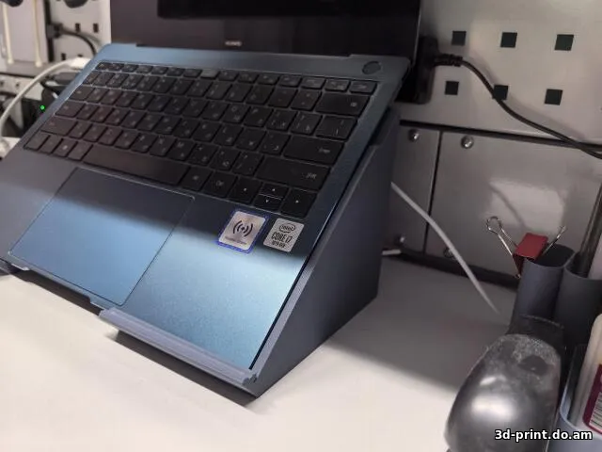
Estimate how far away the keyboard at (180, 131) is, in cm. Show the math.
Opposite edges: (43, 124), (344, 149)
Actual span ≈ 21.1 cm
Apparent span = √((344 - 43)² + (149 - 124)²) = 302 px
Focal length ≈ 470 px
Depth = focal length · actual span / apparent span = 470 · 21.1 / 302 = 32.8 cm
